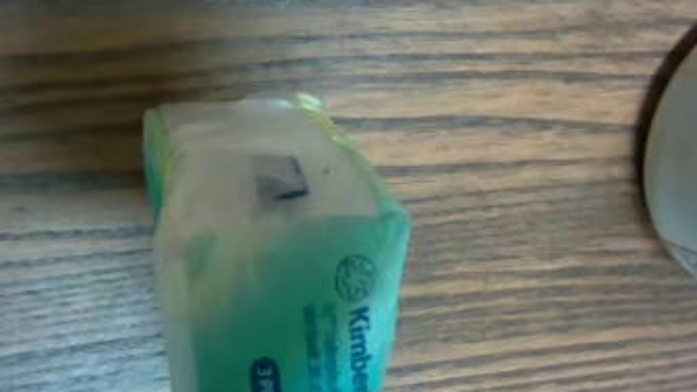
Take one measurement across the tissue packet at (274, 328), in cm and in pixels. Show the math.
True size ≈ 2.0 cm
Endpoints: (164, 337), (397, 318)
Size in the image = sqrt((397 - 164)^2 + (337 - 318)^2) = 234 px
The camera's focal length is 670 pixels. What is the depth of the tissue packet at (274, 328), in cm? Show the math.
Distance = focal length * true size / size in the image = 670 * 2.0 / 234 = 5.7 cm
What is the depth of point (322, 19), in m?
0.12
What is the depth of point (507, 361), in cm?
15.2
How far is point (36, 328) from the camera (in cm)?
12.5
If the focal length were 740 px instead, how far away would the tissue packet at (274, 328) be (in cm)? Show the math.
Distance = focal length * true size / size in the image = 740 * 2.0 / 234 = 6.3 cm
